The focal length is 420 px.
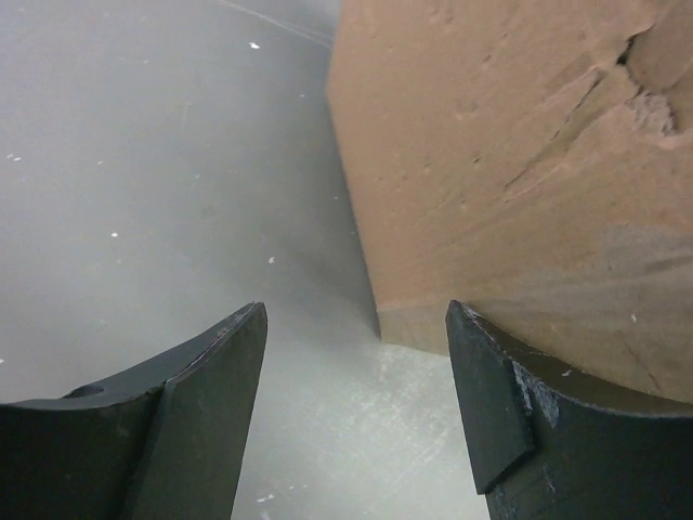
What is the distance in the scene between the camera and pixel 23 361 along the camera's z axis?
26.9 cm

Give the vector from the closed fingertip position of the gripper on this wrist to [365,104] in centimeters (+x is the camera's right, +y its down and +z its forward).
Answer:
(0.6, -9.7, 6.0)

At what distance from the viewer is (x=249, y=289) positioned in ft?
0.948

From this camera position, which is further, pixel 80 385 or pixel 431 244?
pixel 80 385

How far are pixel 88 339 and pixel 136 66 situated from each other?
19.4cm

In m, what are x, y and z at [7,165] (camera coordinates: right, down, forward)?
(-0.234, -0.065, 0.284)

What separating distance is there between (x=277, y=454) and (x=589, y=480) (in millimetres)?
251

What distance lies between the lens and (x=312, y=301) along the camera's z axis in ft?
0.958

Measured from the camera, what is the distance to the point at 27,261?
0.277m

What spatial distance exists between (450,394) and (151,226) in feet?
0.777

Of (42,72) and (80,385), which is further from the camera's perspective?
(42,72)

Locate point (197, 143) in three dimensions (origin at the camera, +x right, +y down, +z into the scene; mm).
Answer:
(-109, -83, 298)

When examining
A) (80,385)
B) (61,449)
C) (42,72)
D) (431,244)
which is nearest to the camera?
(61,449)

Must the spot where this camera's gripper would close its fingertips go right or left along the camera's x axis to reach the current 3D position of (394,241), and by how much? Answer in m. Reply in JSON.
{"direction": "right", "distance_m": 0.020}

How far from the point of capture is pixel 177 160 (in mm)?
295

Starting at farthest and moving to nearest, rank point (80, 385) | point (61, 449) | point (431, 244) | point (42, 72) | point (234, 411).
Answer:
point (42, 72)
point (80, 385)
point (431, 244)
point (234, 411)
point (61, 449)

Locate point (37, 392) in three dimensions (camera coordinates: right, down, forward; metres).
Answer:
(-0.201, 0.084, 0.267)

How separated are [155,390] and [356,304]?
0.731 feet

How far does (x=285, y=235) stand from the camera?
0.296m

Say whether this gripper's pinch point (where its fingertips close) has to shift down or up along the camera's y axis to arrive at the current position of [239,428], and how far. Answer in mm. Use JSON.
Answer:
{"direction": "down", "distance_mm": 29}

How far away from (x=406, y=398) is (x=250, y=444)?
0.108 m

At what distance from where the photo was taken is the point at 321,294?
29.3cm

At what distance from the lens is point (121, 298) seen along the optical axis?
28.0 cm

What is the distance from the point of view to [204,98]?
0.303 metres

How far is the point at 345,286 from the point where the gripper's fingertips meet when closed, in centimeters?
14.6

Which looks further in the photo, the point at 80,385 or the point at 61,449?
the point at 80,385
